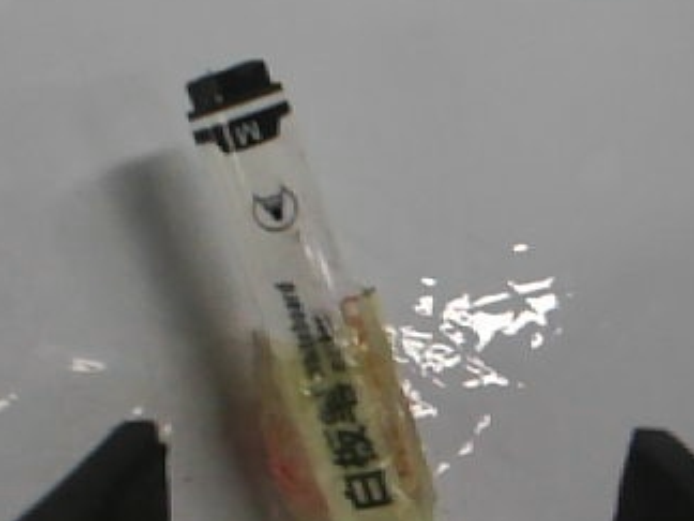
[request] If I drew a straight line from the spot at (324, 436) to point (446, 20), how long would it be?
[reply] 94 millimeters
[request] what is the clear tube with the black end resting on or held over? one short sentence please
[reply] it's on or just above a shiny grey-white surface.
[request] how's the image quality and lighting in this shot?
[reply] a bit blurry and dim, with bright glare spots
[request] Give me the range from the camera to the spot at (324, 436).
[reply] 159 millimeters
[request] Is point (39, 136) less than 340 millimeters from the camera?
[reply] yes
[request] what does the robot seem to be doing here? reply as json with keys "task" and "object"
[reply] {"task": "probably reaching for or picking up an object", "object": "clear printed tube or packet with a black end"}
